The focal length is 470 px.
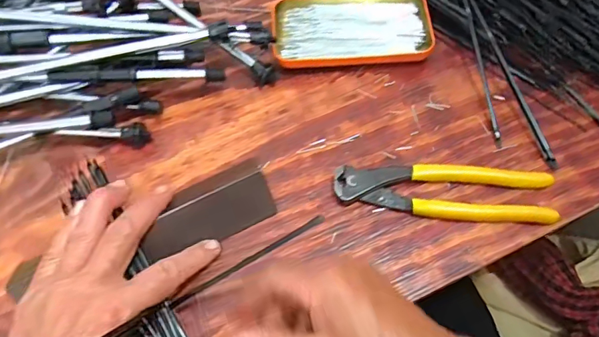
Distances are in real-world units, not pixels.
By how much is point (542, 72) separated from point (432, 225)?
0.18 meters

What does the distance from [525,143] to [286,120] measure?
0.20 metres

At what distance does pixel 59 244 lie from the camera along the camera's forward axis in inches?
12.27

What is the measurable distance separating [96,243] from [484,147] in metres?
0.31

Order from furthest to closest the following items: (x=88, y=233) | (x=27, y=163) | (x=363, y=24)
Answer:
(x=363, y=24)
(x=27, y=163)
(x=88, y=233)

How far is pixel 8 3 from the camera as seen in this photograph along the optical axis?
435 millimetres

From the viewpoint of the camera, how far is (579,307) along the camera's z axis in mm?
693

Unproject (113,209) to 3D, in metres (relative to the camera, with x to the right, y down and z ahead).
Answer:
(-0.131, 0.029, 0.330)

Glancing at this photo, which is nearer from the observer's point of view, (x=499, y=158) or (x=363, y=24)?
(x=499, y=158)

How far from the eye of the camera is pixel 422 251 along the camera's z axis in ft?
1.14

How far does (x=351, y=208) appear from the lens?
36.9cm

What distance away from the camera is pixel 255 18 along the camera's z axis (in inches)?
18.48

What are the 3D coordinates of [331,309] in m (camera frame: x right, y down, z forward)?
(0.017, 0.076, 0.253)

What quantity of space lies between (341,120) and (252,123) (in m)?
0.08

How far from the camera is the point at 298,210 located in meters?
0.37

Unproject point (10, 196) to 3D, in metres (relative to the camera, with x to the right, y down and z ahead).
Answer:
(-0.238, 0.023, 0.385)

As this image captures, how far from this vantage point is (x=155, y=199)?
0.34m

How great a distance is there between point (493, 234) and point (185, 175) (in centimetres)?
24.5

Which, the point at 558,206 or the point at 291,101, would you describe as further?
the point at 291,101

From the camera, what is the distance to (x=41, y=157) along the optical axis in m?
0.40

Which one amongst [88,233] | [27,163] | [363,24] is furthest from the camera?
[363,24]

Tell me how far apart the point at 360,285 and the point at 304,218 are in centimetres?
11.1

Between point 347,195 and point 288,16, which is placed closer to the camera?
point 347,195
